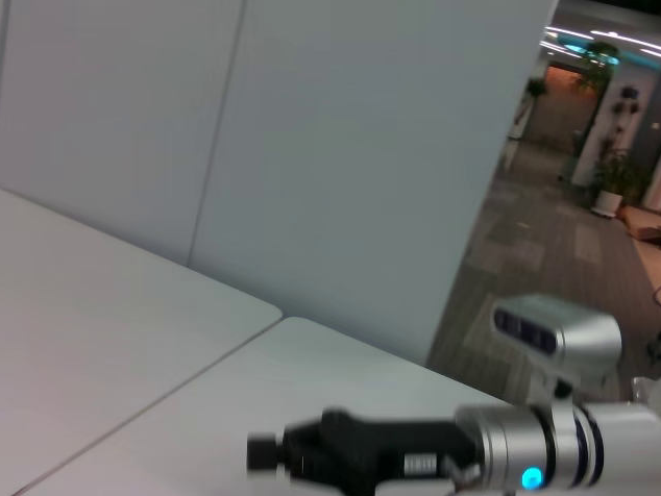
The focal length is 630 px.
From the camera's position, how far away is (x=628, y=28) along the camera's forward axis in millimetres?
5314

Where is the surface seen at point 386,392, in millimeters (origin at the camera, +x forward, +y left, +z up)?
(742, -65, -169)

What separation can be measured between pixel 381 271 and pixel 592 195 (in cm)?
545.6

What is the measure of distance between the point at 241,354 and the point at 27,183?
0.54 meters

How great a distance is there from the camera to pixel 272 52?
0.85m

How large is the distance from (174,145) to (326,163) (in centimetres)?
23.9

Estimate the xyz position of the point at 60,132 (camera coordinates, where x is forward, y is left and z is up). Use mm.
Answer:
(997, 421, 180)

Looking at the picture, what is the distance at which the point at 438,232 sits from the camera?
81.9 cm

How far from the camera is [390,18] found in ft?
2.58

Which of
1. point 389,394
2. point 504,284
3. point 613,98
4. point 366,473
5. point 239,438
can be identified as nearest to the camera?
point 366,473

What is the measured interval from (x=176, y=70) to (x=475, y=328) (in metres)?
2.12

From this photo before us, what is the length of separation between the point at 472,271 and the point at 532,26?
2.88m

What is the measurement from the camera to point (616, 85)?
545.9cm

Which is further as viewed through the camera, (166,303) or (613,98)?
(613,98)

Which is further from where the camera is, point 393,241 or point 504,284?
point 504,284

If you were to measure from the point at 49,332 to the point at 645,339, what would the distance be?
3.14m

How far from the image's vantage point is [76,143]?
3.252ft

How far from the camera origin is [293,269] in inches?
35.50

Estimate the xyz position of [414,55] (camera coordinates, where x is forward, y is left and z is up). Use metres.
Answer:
(0.785, -0.103, 0.236)

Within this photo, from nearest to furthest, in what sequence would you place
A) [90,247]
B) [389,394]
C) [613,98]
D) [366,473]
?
1. [366,473]
2. [389,394]
3. [90,247]
4. [613,98]

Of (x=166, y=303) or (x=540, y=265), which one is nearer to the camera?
(x=166, y=303)

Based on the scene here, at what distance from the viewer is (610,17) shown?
5335 mm

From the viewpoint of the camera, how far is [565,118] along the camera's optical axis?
5.70m
